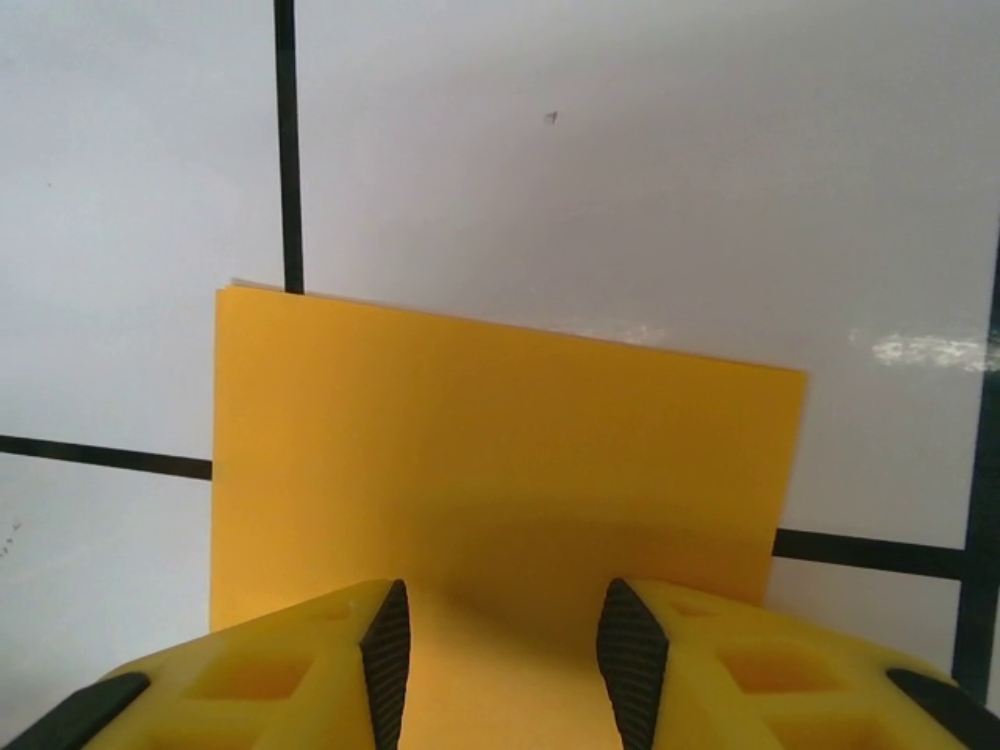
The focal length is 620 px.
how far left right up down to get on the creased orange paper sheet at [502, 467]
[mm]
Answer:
2 mm left and 18 mm up
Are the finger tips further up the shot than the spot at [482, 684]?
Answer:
yes
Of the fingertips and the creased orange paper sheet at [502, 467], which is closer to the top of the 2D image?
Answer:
the creased orange paper sheet at [502, 467]
